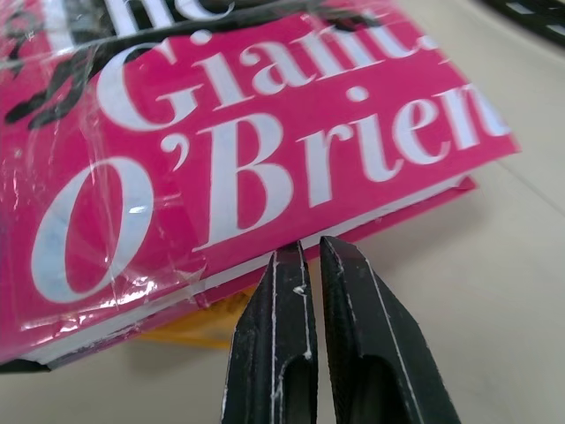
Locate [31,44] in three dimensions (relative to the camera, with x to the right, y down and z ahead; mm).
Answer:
(-83, -56, 116)

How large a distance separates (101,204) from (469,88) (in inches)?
5.18

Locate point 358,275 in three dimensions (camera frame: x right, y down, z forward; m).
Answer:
(0.017, 0.013, 0.074)

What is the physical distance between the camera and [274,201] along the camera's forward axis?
0.327ft

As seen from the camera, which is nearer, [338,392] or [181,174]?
[338,392]

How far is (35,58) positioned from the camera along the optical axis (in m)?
0.113

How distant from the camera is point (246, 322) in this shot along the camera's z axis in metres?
0.066

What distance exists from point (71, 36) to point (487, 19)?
24.8 cm

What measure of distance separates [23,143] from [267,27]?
89 mm

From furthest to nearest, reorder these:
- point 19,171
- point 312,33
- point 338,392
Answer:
point 312,33 > point 19,171 > point 338,392

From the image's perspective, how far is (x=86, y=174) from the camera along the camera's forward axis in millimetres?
99

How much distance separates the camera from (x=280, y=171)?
103 millimetres

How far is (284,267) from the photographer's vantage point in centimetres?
7.9

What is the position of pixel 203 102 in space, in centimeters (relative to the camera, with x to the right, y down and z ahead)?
(-2.3, -3.4, 11.0)

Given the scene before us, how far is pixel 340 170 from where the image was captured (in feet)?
0.350

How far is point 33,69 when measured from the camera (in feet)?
0.365

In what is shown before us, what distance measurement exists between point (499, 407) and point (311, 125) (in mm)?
119

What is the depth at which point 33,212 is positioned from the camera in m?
0.096

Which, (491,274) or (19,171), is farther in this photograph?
(491,274)

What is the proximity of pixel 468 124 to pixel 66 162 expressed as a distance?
0.131 m

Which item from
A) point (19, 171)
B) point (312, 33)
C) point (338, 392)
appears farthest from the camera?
point (312, 33)

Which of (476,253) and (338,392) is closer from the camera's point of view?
(338,392)
